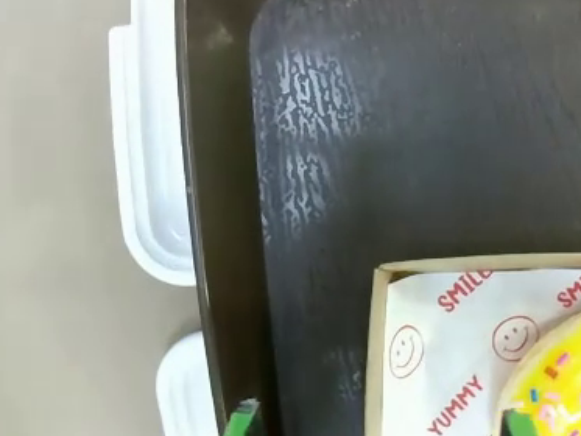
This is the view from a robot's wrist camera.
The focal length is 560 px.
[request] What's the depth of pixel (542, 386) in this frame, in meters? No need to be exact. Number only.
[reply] 0.15
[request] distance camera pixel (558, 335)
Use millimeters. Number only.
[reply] 150
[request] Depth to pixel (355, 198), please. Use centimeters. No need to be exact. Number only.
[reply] 18
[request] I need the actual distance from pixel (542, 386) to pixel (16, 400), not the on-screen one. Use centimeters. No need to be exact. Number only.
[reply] 43
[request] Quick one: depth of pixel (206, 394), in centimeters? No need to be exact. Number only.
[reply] 41
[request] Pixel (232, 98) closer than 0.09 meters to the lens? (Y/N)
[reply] N.
